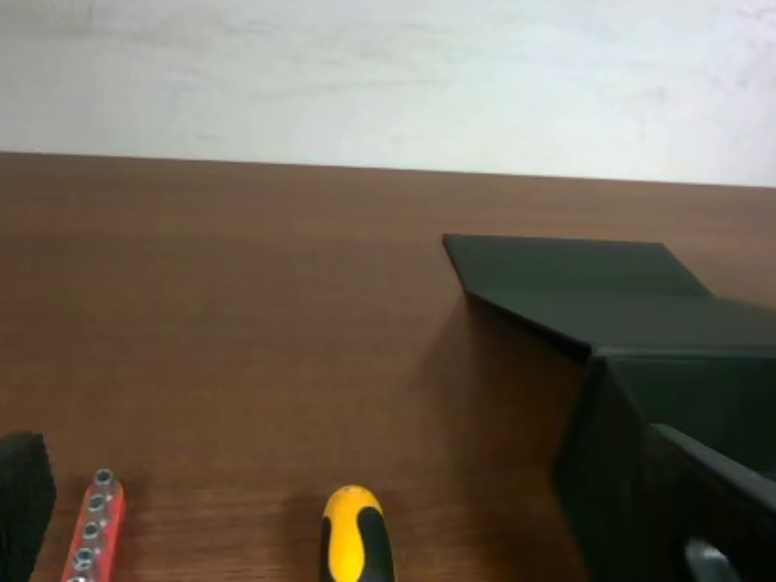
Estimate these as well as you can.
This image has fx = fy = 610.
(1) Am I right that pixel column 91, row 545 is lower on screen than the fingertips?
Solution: Yes.
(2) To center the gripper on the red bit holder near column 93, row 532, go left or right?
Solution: Left.
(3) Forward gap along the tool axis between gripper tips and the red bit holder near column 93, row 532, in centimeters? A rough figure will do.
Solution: 10 centimeters.
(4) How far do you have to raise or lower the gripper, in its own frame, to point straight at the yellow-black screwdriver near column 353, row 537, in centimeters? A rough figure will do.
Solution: Down: 14 centimeters.
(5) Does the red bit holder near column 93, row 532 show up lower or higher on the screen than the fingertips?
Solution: Lower.
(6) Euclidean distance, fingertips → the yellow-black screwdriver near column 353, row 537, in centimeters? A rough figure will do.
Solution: 16 centimeters.
